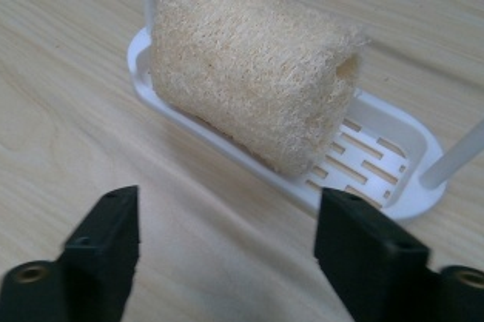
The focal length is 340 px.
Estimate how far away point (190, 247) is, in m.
0.14
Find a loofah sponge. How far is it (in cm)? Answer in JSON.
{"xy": [256, 57], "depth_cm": 11.4}
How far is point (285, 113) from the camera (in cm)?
11.7
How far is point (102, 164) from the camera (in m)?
0.16
